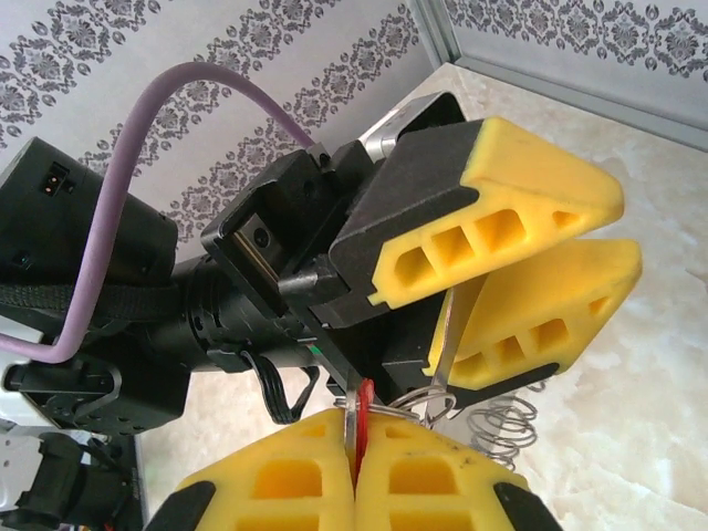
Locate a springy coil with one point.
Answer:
(503, 433)

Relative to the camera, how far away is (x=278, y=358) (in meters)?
0.164

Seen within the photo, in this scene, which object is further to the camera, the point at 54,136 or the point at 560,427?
the point at 54,136

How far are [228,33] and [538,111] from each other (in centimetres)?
43.0

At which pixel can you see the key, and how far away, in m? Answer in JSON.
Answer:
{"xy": [362, 402], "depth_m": 0.082}

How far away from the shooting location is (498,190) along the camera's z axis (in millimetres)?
95

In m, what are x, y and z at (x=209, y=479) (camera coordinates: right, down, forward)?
(-0.022, 0.031, 0.064)

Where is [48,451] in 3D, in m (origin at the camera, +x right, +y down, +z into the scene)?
(-0.322, 0.191, 0.452)

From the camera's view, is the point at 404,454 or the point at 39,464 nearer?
the point at 404,454

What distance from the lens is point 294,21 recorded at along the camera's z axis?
2.059ft

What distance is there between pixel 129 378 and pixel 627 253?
0.193 m

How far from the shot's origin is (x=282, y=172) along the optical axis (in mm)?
131

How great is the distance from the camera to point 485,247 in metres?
0.103

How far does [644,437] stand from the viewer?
320 millimetres

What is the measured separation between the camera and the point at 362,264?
0.108 m

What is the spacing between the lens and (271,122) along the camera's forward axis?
0.694 meters

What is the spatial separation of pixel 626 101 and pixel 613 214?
0.515m

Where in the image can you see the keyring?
(410, 395)

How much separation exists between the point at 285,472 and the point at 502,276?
0.296 ft

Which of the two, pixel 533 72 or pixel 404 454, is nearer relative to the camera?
pixel 404 454
